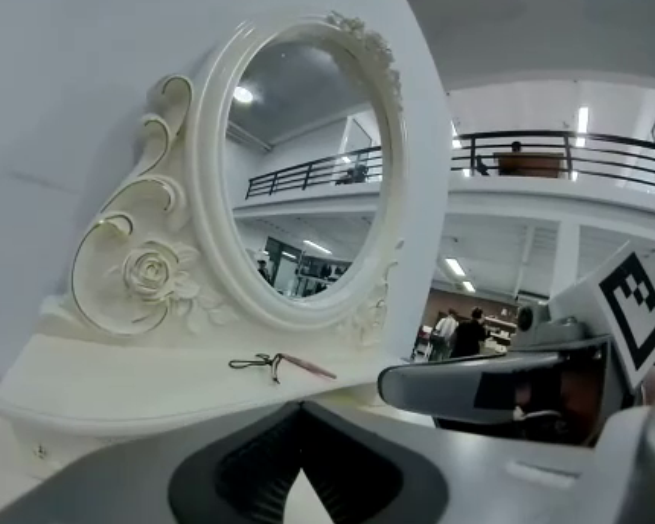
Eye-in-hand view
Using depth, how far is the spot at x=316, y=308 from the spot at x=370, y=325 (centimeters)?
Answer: 22.5 cm
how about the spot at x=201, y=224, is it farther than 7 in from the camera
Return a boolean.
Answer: True
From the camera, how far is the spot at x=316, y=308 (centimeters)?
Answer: 41.5 cm
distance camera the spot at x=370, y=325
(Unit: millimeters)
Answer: 579 mm
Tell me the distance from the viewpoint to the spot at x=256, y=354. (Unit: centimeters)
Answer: 32.9 cm
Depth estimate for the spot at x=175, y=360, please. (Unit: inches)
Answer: 8.7 in
